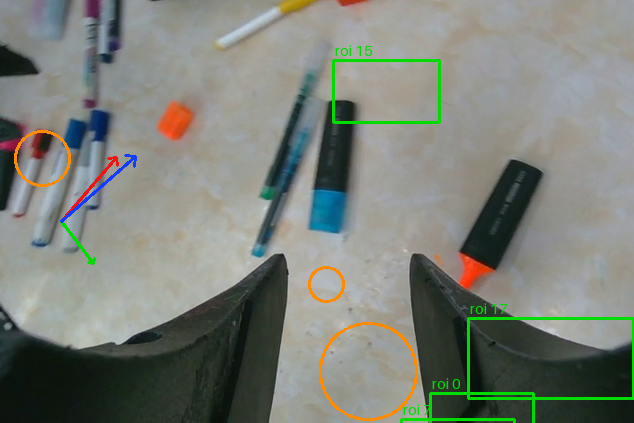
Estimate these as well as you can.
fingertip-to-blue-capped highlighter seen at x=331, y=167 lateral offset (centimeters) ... left 1.7
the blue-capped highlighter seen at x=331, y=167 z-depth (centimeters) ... 30.1
